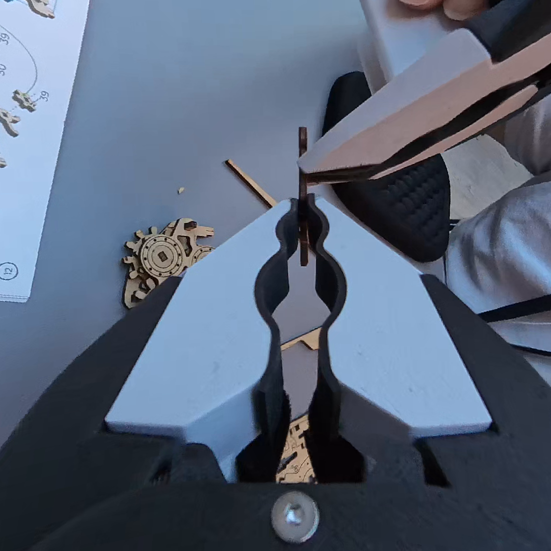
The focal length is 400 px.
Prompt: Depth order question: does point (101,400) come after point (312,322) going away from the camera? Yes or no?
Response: No

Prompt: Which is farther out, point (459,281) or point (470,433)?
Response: Point (459,281)

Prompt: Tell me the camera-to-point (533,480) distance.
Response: About 57 millimeters

